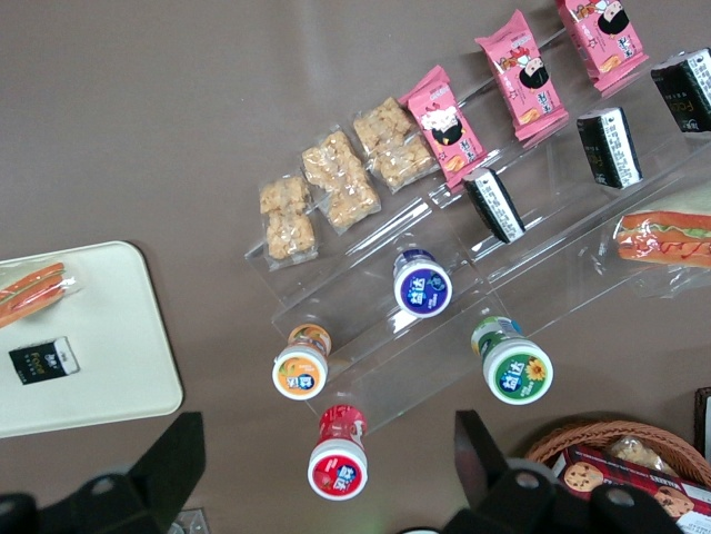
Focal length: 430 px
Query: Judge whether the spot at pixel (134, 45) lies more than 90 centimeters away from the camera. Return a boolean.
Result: False
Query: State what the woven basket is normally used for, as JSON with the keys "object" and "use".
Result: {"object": "woven basket", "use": "holding or carrying items"}
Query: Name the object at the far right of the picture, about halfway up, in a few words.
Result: a wrapped sandwich
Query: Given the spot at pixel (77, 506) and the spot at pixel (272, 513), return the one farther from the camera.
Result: The spot at pixel (272, 513).
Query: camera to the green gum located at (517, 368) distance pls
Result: 36.1 centimeters.
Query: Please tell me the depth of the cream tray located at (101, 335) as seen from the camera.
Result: 62.1 centimeters.
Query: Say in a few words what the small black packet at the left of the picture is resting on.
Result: a white tray
